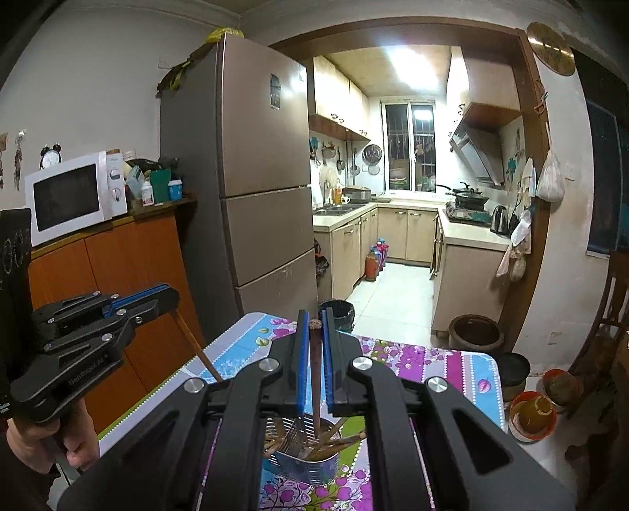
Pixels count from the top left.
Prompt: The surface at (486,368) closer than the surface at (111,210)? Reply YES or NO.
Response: YES

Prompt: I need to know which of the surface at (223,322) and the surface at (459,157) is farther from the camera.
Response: The surface at (459,157)

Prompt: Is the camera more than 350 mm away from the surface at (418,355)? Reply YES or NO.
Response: YES

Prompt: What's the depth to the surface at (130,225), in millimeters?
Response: 688 mm

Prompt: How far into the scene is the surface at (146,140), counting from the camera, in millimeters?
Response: 937 mm

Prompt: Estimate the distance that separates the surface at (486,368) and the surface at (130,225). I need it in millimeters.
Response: 1207 mm

